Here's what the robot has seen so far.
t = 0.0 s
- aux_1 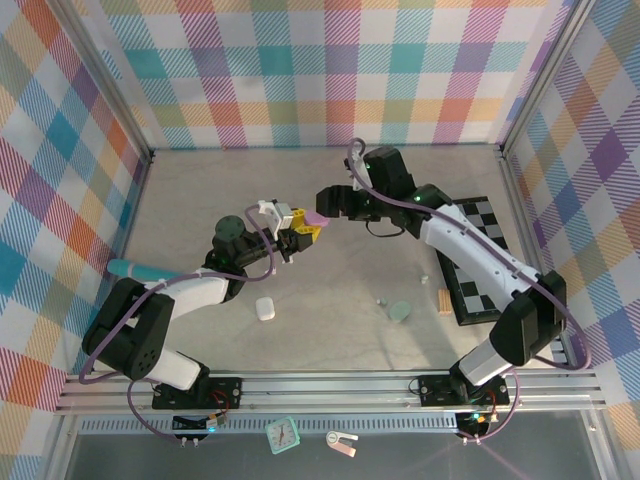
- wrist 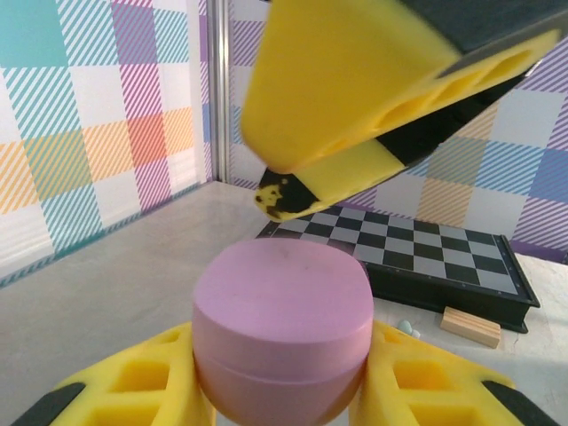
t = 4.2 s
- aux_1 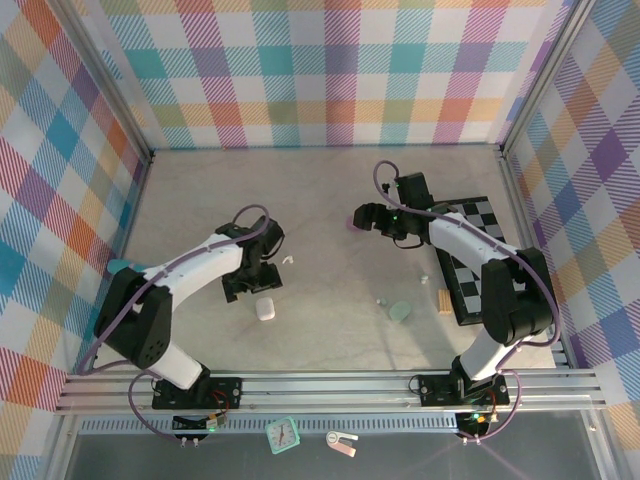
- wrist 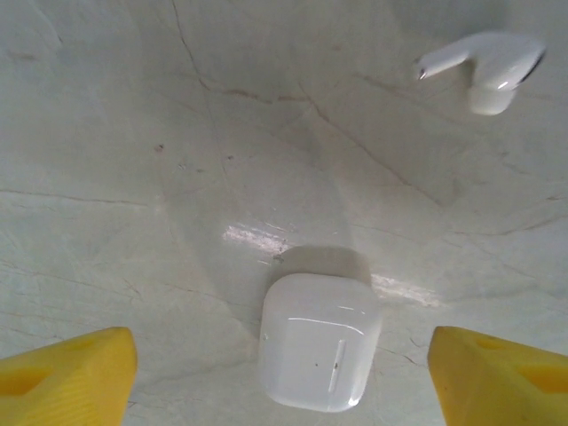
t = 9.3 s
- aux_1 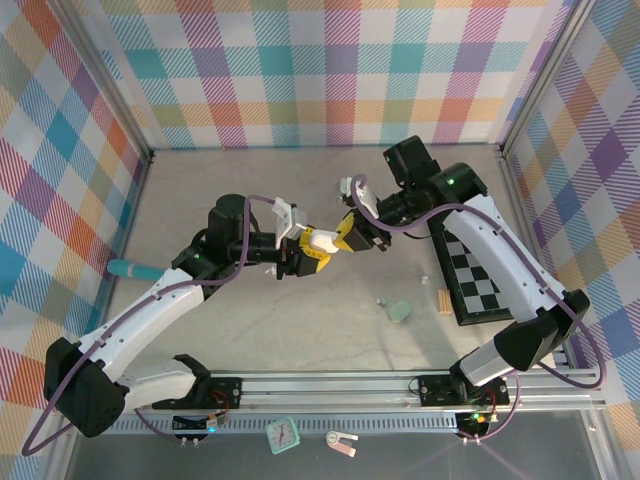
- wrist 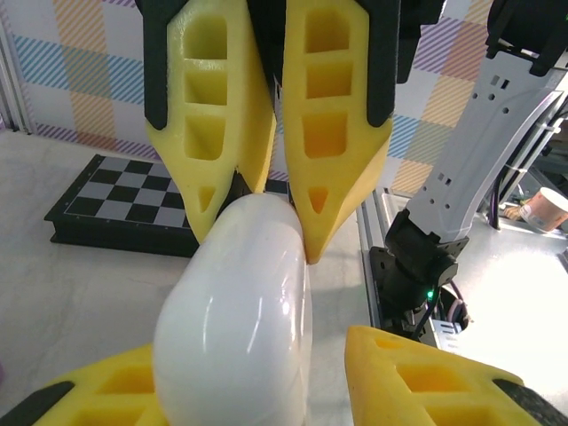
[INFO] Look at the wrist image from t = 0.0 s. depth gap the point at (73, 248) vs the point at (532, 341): 155 mm
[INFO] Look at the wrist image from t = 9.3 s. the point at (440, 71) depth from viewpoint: 623 mm
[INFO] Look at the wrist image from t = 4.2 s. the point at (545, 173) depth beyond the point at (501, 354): 48 mm
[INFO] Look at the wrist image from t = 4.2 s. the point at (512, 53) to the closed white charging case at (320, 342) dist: 109 mm
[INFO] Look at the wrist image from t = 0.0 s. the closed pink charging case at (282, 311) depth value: 65 mm
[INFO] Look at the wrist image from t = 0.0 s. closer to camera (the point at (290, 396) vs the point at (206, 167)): The point at (290, 396)
